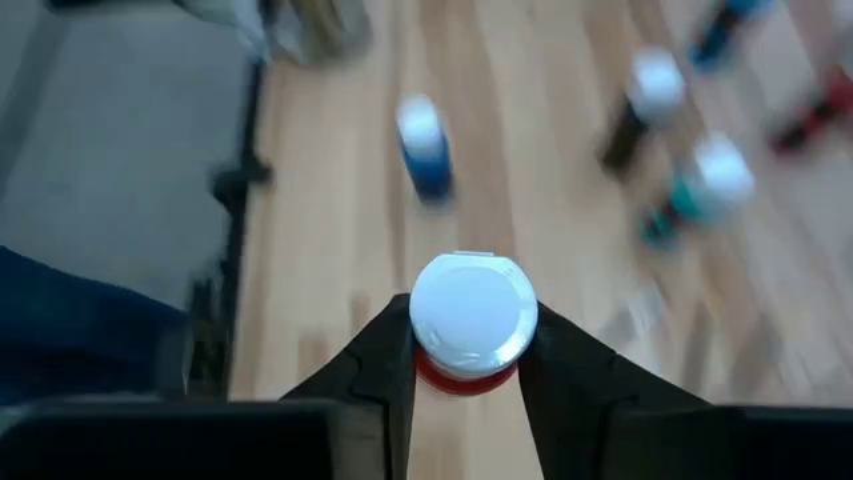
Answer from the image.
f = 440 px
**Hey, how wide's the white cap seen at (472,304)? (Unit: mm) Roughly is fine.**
About 26 millimeters

